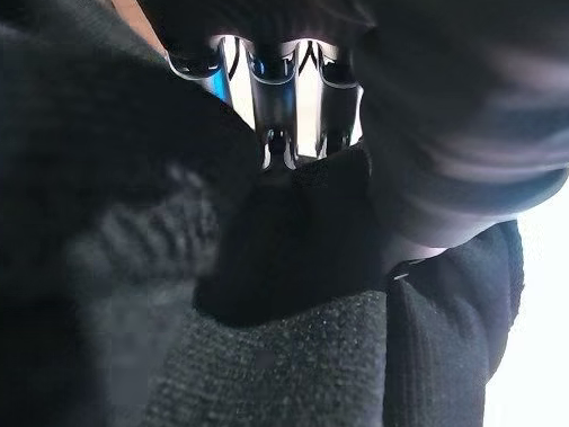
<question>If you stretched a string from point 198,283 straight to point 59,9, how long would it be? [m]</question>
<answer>Roughly 0.085 metres</answer>
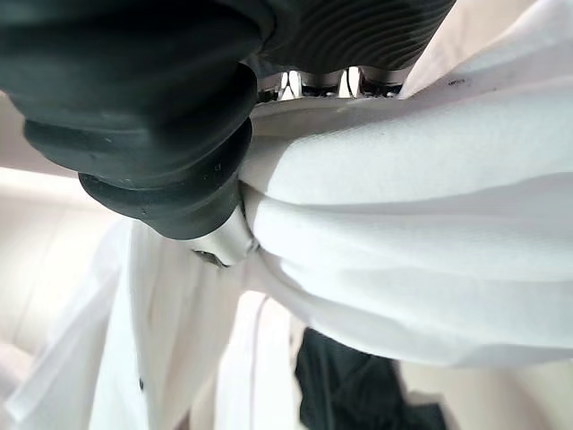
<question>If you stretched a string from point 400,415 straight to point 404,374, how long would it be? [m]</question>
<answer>Roughly 0.051 metres</answer>
